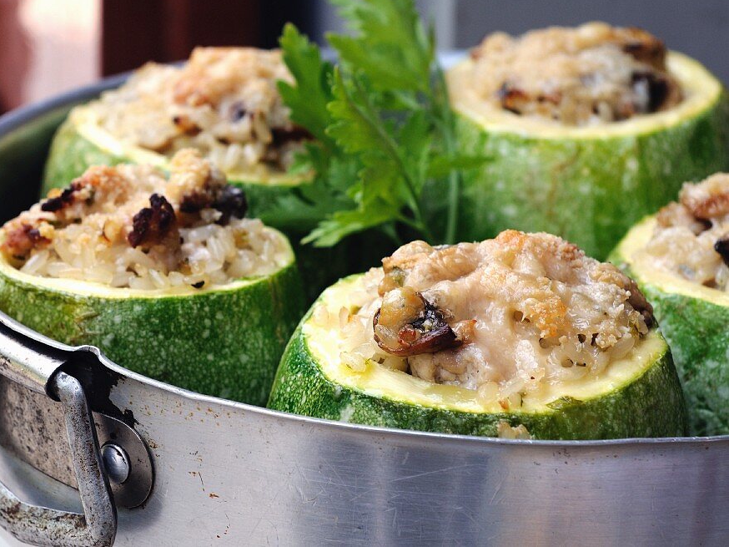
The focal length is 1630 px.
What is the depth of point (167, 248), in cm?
37.0
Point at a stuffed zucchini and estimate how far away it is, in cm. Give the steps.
Position in the image: (485, 347)
Edges: (290, 341), (668, 352)
Span in the image = √((668 - 290)² + (352 - 341)²) = 378 px
Real span ≈ 7.5 cm
Depth = focal length × real span / span in the image = 1630 × 7.5 / 378 = 32.3 cm
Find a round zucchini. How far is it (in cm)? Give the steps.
Position in the image: (459, 408)
Edges: (279, 375), (682, 408)
Span in the image = √((682 - 279)² + (408 - 375)²) = 404 px
Real span ≈ 8.0 cm
Depth = focal length × real span / span in the image = 1630 × 8.0 / 404 = 32.3 cm
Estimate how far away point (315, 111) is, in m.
0.422
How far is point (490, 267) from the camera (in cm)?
33.2
